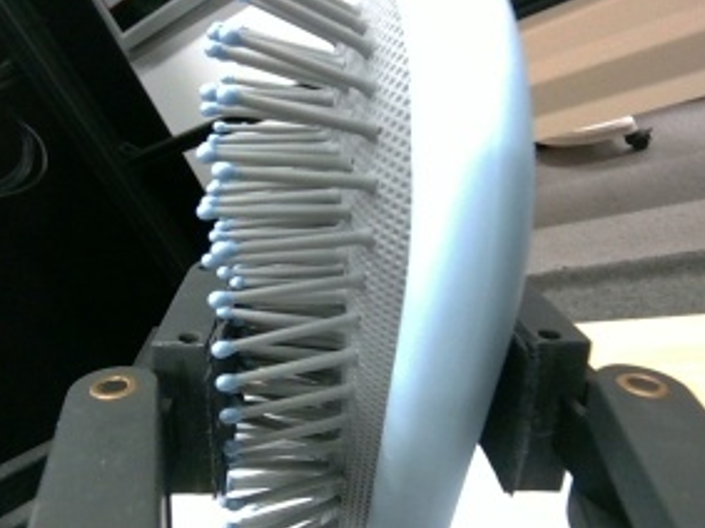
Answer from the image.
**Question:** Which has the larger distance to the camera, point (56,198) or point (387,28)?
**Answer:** point (56,198)

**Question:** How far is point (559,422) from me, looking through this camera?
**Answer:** about 3.2 inches

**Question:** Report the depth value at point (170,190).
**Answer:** about 56.5 inches

